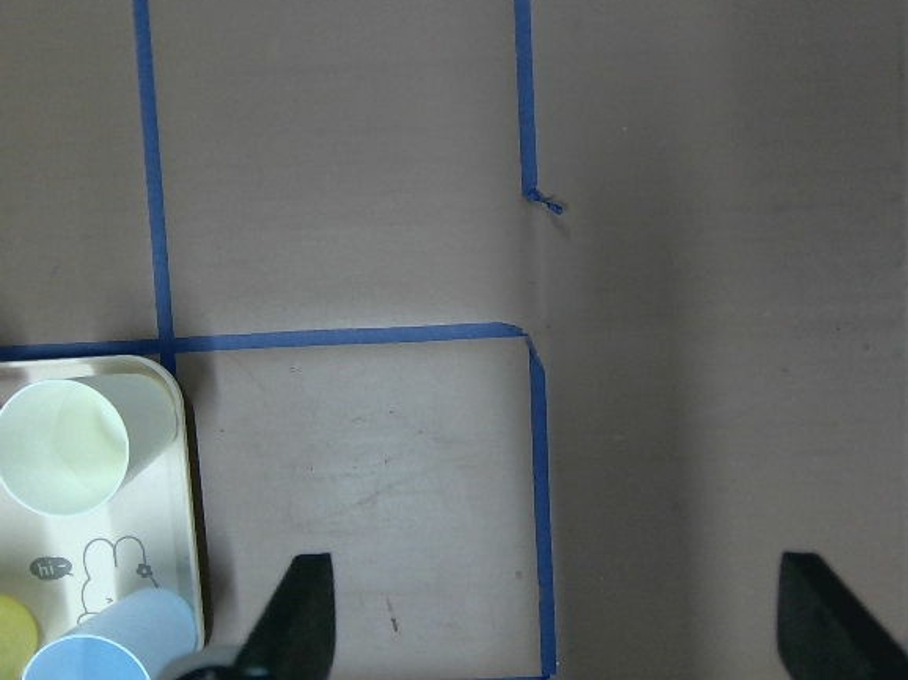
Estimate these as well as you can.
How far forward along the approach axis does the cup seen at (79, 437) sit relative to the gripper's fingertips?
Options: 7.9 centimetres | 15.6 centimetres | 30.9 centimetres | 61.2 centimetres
30.9 centimetres
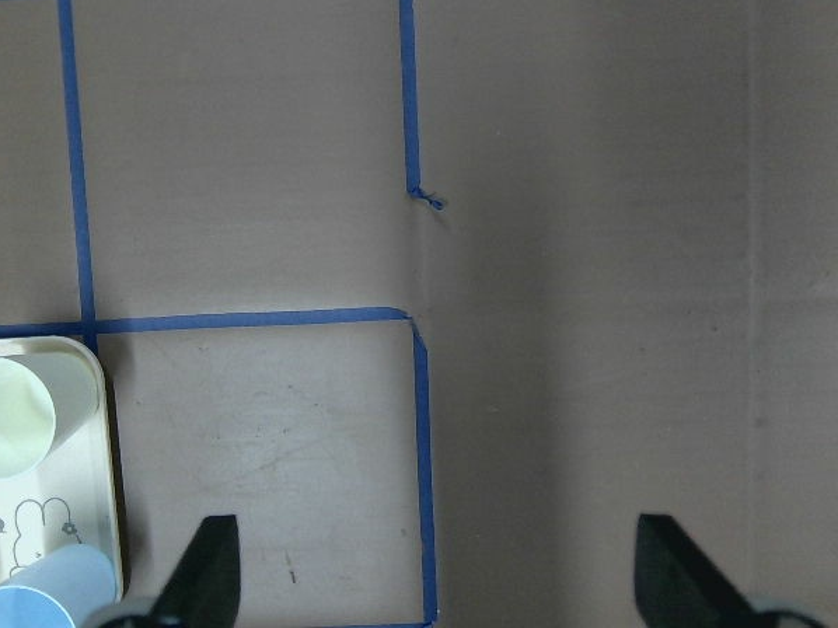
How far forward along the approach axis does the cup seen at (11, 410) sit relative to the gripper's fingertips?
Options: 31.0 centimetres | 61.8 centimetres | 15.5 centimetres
31.0 centimetres
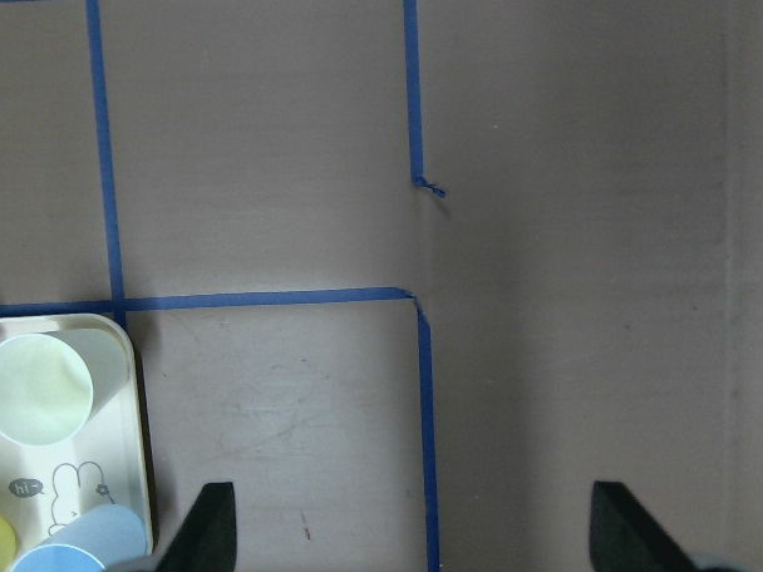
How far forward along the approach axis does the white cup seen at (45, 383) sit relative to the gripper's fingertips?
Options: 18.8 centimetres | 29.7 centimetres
29.7 centimetres
